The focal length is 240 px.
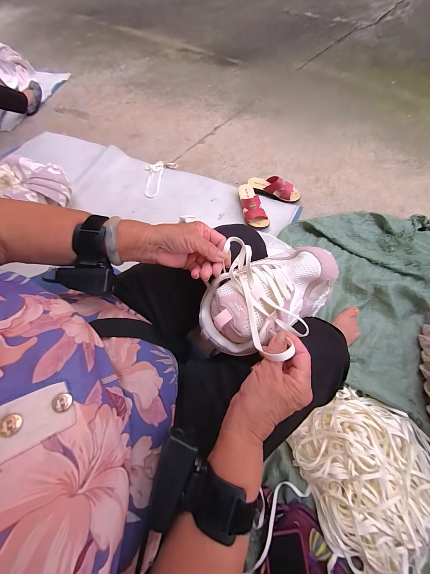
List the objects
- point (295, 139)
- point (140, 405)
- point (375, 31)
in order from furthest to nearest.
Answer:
1. point (375, 31)
2. point (295, 139)
3. point (140, 405)

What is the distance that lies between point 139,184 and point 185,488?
1122 mm

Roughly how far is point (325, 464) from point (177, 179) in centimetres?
111.7

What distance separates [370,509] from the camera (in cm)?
55.0

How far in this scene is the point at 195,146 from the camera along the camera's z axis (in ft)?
3.82

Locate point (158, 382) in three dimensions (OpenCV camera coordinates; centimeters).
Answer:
(-6.7, 11.0, 31.4)

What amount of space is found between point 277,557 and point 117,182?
57.32 inches

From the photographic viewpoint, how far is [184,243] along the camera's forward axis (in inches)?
12.16

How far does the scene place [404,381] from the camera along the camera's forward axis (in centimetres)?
66.3

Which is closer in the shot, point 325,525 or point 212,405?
point 212,405

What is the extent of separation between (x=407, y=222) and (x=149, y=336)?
38.54 inches

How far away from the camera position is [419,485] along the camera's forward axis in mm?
576

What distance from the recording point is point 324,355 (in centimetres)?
34.8

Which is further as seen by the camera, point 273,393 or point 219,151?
point 219,151

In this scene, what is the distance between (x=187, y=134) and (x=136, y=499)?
1.40m

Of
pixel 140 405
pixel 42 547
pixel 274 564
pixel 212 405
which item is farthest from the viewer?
pixel 274 564

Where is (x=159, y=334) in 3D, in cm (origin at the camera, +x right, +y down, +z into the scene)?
(-8.3, 6.5, 38.0)

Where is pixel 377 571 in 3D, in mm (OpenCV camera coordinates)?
(325, 549, 540)

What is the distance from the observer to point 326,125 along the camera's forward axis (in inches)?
45.29

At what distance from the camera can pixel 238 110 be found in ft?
4.11

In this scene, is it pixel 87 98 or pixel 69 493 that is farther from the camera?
pixel 87 98

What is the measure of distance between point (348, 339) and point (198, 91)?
5.528ft

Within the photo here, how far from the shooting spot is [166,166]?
1108mm
